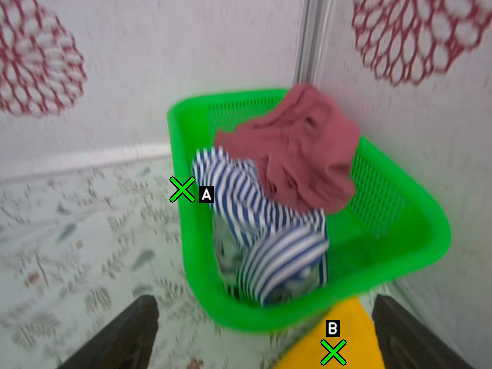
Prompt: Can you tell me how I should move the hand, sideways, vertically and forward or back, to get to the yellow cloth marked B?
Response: 6.3 cm to the right, then 14.9 cm down, then 6.7 cm forward

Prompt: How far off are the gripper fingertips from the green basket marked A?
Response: approx. 17.9 cm

